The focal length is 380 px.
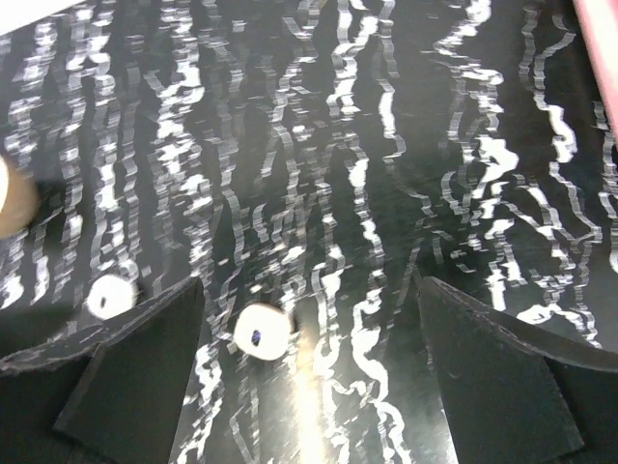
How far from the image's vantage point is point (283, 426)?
358mm

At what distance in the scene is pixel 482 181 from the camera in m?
0.336

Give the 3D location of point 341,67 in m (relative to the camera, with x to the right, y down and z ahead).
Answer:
(0.030, -0.179, 0.399)

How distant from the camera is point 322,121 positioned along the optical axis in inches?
15.57

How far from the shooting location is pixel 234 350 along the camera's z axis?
0.386m

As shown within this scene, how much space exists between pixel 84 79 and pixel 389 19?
0.421 m

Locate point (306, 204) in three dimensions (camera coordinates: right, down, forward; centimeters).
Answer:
(-0.6, -3.2, 38.6)

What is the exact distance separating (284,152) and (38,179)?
37.2cm

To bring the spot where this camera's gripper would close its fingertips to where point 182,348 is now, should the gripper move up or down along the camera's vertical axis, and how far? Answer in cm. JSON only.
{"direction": "down", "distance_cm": 1.8}

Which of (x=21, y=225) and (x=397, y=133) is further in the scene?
(x=21, y=225)

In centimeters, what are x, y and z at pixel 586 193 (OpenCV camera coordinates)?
(22.6, -3.5, 30.8)

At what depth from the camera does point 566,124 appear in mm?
321

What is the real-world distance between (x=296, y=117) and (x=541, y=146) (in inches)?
9.26

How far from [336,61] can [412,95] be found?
0.305 feet

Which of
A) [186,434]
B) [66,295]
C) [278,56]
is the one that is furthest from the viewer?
[66,295]

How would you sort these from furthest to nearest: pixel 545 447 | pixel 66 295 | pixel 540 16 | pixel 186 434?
1. pixel 66 295
2. pixel 186 434
3. pixel 540 16
4. pixel 545 447

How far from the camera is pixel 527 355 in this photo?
2.88 inches

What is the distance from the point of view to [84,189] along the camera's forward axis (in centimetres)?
48.9

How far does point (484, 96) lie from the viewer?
347 millimetres

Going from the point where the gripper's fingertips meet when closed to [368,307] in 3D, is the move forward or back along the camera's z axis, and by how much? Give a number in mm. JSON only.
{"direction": "forward", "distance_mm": 201}

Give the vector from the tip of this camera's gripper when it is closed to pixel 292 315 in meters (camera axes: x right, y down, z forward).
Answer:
(-0.019, 0.059, 0.224)

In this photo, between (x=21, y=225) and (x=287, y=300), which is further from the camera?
(x=21, y=225)

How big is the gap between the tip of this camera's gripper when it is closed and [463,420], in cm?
7.0

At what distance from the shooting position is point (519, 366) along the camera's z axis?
76mm

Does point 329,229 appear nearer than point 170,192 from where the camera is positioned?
Yes

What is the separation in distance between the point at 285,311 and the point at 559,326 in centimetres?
23.8

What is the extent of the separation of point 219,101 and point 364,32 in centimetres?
18.0
